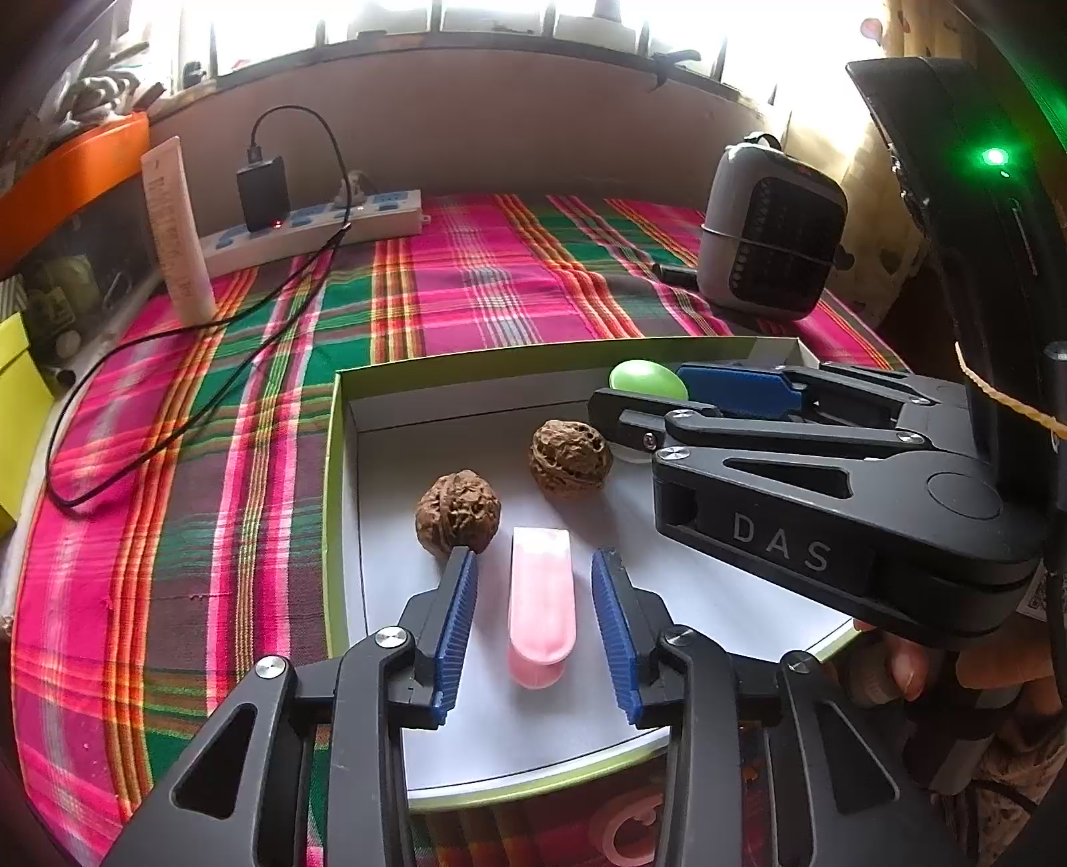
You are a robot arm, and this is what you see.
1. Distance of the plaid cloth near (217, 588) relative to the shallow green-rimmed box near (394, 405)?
10.6 centimeters
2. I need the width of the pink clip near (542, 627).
1.7 centimeters
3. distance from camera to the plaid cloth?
11.6 centimeters
